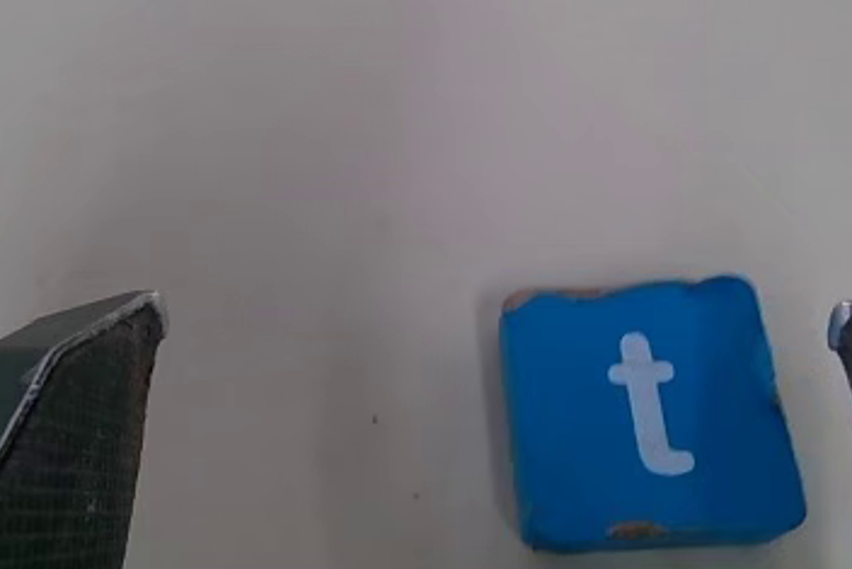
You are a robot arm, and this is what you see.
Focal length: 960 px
Question: narrower than 2 cm, the blue block? Answer yes or no.
Answer: No

